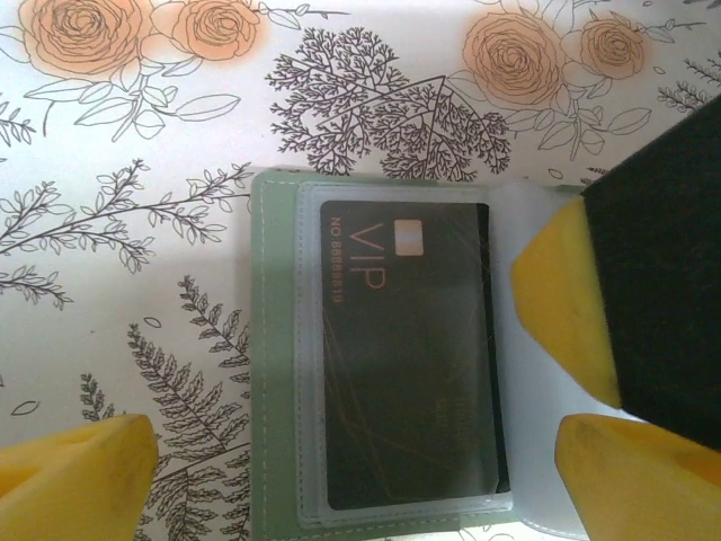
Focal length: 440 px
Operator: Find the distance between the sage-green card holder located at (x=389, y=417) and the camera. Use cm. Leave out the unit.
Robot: 12.2
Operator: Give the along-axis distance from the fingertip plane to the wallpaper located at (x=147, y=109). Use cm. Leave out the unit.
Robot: 7.8
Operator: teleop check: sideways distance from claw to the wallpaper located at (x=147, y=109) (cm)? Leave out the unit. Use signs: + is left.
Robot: +7.1
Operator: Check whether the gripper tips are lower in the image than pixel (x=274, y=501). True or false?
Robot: False.
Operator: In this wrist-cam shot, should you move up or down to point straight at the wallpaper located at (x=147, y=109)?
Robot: up
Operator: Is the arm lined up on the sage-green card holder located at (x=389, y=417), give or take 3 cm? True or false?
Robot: True.
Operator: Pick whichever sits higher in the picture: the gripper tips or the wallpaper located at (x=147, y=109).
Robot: The wallpaper located at (x=147, y=109).
